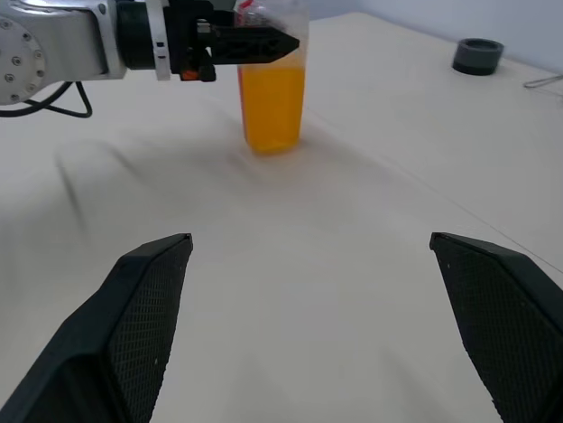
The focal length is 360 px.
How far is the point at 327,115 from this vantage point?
44.1 centimetres

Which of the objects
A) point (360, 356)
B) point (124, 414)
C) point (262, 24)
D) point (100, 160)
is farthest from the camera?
point (100, 160)

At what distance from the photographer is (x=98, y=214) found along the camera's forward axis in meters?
0.301

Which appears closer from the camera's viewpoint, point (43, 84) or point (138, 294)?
point (138, 294)

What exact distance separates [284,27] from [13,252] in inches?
11.00

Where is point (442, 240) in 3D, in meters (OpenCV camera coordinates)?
(0.045, 0.008, 0.099)

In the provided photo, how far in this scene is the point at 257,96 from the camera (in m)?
0.331

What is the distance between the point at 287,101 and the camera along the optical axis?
0.345m

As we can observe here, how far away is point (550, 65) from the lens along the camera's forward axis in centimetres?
55.0

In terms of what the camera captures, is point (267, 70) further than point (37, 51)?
Yes

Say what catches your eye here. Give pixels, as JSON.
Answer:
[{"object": "orange drink", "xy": [271, 102]}]

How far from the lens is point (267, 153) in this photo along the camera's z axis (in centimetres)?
37.5

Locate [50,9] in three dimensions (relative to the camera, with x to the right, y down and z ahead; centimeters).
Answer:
(-15.9, -13.9, 23.8)

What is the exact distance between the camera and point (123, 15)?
0.856 feet

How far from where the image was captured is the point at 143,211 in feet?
0.997

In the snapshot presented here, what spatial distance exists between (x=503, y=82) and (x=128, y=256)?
0.608m

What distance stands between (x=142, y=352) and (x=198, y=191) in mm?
268

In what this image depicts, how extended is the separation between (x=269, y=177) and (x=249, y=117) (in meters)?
0.062
